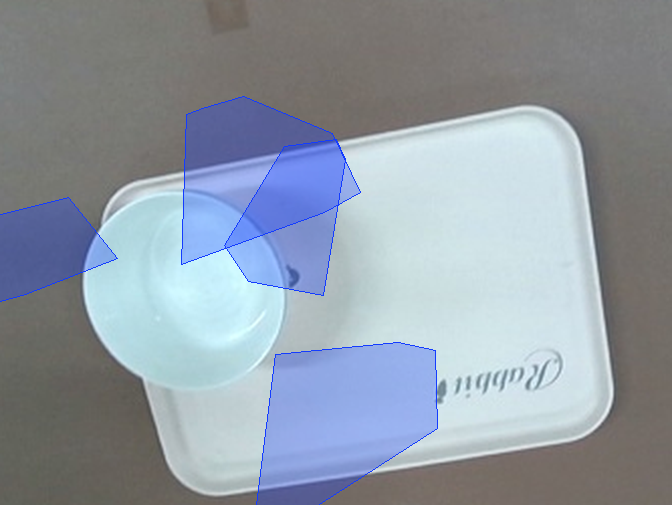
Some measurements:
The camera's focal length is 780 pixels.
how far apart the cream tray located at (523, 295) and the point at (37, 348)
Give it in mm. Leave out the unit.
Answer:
331
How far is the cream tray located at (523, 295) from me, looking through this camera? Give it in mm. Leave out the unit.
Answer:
497
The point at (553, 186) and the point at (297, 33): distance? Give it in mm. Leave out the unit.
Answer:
183
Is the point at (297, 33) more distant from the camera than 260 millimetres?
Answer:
yes
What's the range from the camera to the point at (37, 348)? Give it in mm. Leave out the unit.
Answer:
547
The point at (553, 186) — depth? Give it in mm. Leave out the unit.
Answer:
481
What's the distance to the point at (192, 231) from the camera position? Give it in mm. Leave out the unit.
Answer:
500
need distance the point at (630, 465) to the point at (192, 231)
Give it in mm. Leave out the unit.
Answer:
330
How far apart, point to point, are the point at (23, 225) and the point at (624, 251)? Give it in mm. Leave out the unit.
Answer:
391
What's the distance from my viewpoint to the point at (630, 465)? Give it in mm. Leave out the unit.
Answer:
512
